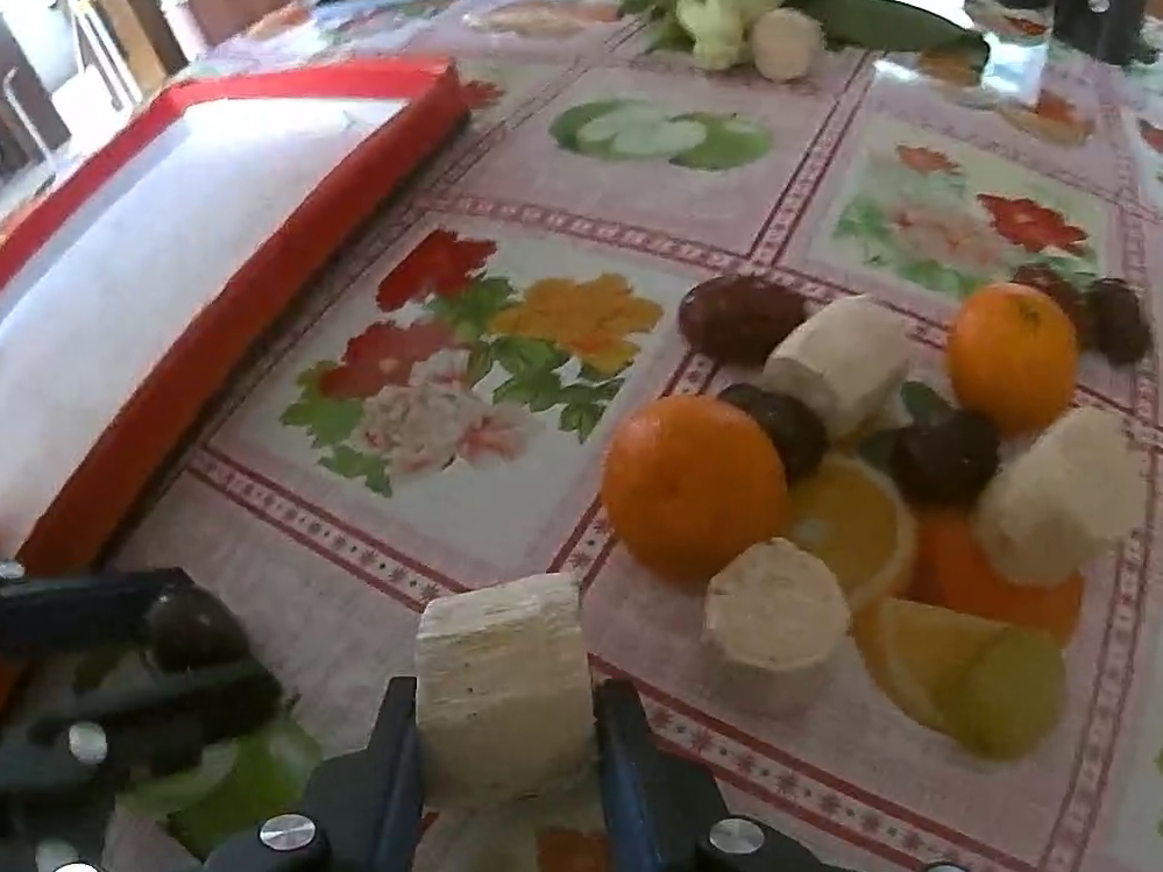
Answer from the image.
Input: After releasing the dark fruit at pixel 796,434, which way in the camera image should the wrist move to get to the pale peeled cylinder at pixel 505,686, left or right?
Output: Left.
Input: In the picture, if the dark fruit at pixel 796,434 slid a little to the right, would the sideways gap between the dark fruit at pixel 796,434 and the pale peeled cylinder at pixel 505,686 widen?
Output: Yes.
